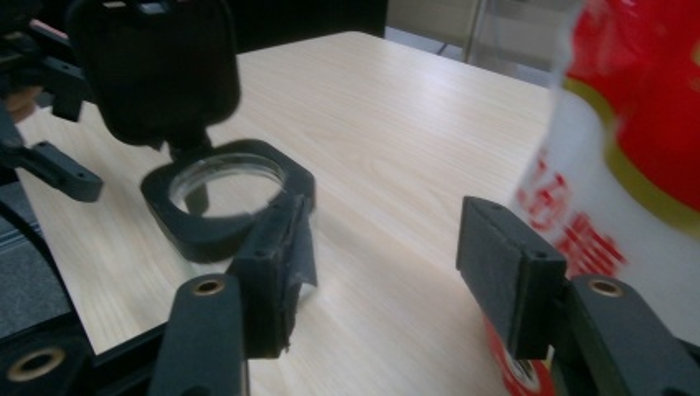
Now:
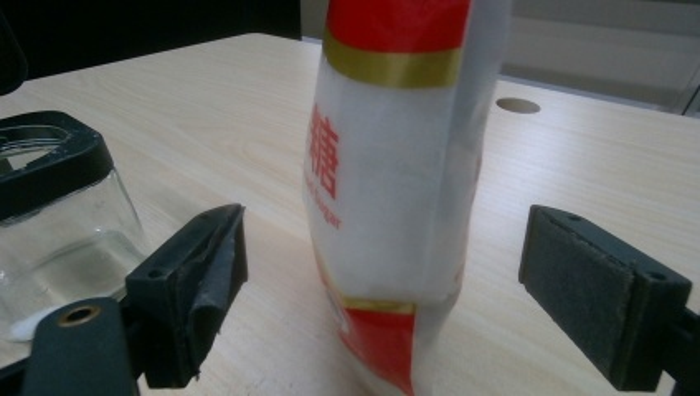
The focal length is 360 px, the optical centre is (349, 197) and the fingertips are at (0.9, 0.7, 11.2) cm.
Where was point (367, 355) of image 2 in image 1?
out of view
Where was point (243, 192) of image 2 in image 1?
[380, 213]
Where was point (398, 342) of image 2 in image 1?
out of view
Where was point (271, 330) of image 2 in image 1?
[434, 364]
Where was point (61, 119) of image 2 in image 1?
[269, 150]
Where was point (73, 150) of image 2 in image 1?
[299, 191]
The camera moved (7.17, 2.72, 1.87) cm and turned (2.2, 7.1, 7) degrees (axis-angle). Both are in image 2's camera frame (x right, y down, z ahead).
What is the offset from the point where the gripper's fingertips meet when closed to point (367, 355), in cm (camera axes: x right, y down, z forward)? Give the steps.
In image 1: out of view, so can't triangulate
Depth ≈ 13.8 cm
Right of the camera = (x - centre x) * depth / focal length = (367 - 349) * 13.8 / 360 = 0.7 cm
Down from the camera = (y - centre y) * depth / focal length = (355 - 197) * 13.8 / 360 = 6.1 cm
Offset = (right, down, depth) - fingertips = (0.7, 6.1, 13.8) - (0.9, 0.7, 11.2) = (-0.2, 5.4, 2.6) cm
Would closing now pinch that exact spot? no
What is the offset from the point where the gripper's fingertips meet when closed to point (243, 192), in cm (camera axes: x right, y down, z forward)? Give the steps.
In image 1: (380, 213)
Lens distortion: small
Corrected for the turn = (380, 213) rotated by (-2.2, -7.1, -7) degrees = (338, 226)
Parallax in x = 338 - 243 = 95 px
Pixels from centre = 338 - 349 = -11 px
Depth = (focal length * move right - pixels from centre * move ahead) / parallax = (360 * 7.17 - (-11) * 1.87) / 95 = (2581.2 - (-20.57)) / 95 = 2601.77 / 95 = 27.4 cm
Right of the camera = (x - centre x) * depth / focal length = (243 - 349) * 27.4 / 360 = -8.1 cm
Down from the camera = (y - centre y) * depth / focal length = (192 - 197) * 27.4 / 360 = -0.4 cm
Offset = (right, down, depth) - fingertips = (-8.1, -0.4, 27.4) - (0.9, 0.7, 11.2) = (-9.0, -1.1, 16.2) cm
Would closing now pinch that exact spot? no
